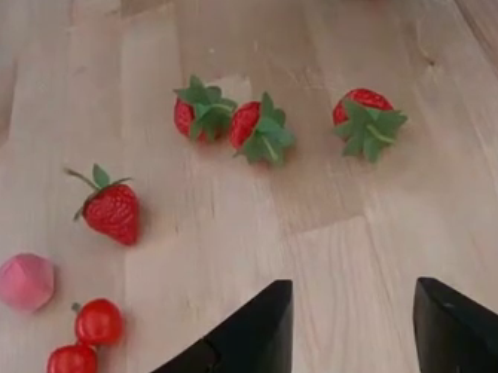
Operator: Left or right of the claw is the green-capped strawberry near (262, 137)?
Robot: Left
